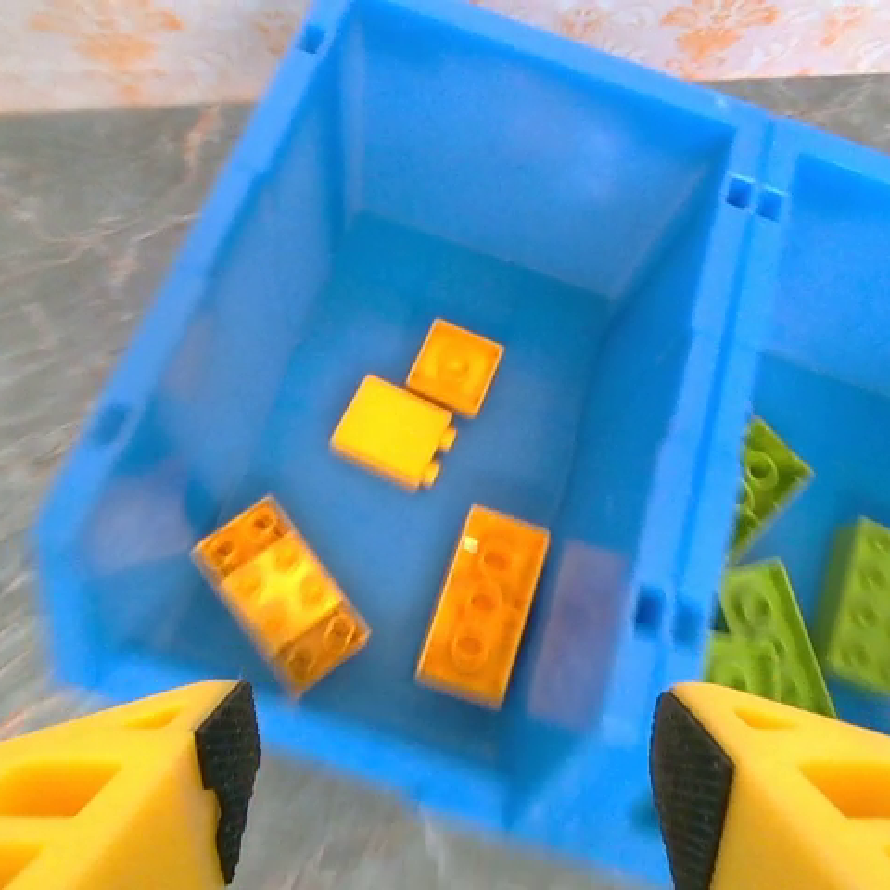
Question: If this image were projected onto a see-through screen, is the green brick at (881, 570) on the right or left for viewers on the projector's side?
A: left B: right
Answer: B: right

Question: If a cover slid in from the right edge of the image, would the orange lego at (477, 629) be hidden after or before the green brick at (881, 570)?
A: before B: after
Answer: B: after

